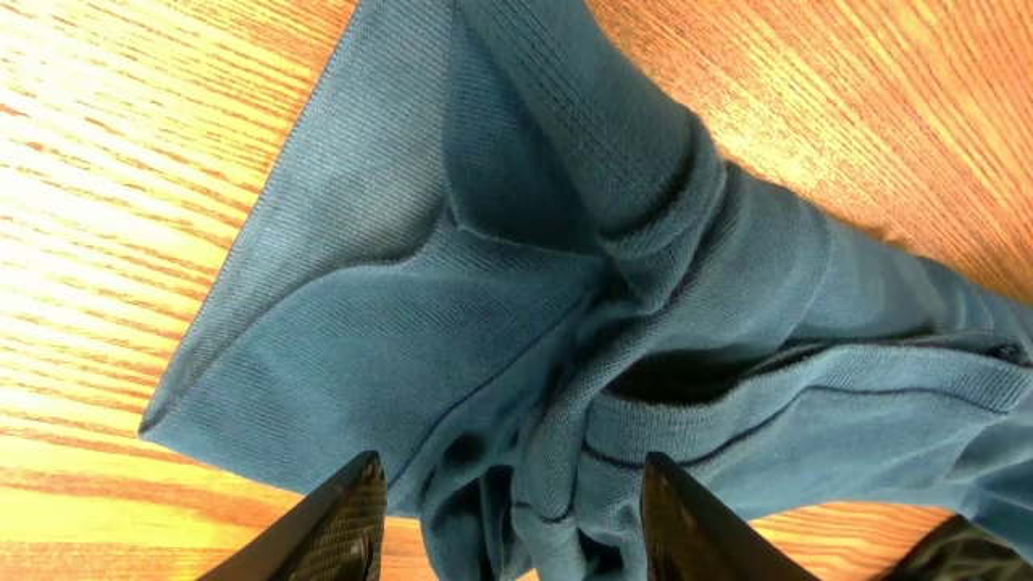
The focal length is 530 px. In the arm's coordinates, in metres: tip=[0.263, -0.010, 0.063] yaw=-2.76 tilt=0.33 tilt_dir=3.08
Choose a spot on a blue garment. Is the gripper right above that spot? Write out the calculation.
Blue garment: pixel (525, 300)
Spot straight below the gripper: (442, 274)
Error right in the image: about 0.024 m
Error up in the image: about -0.012 m
Image right, in the arm's axes = (cos(yaw), sin(yaw)) = (cos(-2.76), sin(-2.76)) = (-0.928, -0.372)
Image up, in the arm's axes = (-sin(yaw), cos(yaw)) = (0.372, -0.928)
Move = error right * image right + error up * image up = 0.024 * (-0.928, -0.372) + (-0.012) * (0.372, -0.928) = (-0.027, 0.002) m
New position = tip + move = (0.263, -0.010) + (-0.027, 0.002) = (0.236, -0.008) m
Distance to move = sqrt((-0.027)^2 + 0.002^2) = 0.027 m
Lined up (within 0.02 m)? 0.027 >= 0.02, so no
